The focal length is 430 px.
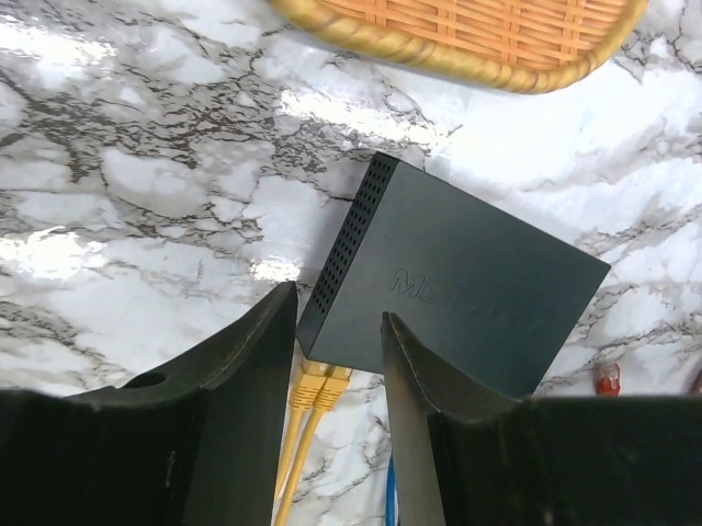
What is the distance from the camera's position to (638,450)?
0.031m

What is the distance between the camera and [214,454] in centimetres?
6.8

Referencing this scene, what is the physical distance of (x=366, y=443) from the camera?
271 mm

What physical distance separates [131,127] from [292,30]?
73mm

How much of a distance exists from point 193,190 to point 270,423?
10.8cm

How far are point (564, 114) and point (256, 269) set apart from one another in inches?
7.12

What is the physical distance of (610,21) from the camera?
0.630ft

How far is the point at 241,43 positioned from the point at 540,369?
0.783 ft

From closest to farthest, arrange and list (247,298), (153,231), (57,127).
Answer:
1. (57,127)
2. (153,231)
3. (247,298)

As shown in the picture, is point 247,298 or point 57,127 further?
point 247,298

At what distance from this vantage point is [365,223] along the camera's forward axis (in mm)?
187

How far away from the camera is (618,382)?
1.112 ft

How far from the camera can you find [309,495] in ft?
0.888

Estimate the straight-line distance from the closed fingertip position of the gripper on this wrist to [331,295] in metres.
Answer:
0.048

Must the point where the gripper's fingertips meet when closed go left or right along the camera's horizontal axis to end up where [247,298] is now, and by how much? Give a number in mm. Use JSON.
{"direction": "left", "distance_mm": 44}

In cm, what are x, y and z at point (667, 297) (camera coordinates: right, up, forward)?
(24.1, -2.3, 32.7)

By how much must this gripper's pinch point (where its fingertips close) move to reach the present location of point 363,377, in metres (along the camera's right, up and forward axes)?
(0.012, -0.044, 0.099)

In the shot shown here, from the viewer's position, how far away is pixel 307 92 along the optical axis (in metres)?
0.178

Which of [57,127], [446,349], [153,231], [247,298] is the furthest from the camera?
[446,349]

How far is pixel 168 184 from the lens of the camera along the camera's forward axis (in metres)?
0.173

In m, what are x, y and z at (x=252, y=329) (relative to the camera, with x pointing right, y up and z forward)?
(-0.027, -0.016, 0.113)

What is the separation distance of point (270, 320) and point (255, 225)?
0.083 m

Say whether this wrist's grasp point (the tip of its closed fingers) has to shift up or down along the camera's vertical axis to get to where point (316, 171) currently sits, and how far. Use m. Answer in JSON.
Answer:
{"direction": "up", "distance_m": 0.062}

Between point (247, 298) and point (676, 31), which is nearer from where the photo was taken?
point (247, 298)

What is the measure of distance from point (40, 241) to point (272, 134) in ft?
0.328

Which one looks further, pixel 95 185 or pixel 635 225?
pixel 635 225

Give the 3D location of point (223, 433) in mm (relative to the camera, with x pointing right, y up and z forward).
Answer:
(-22, -28, 72)
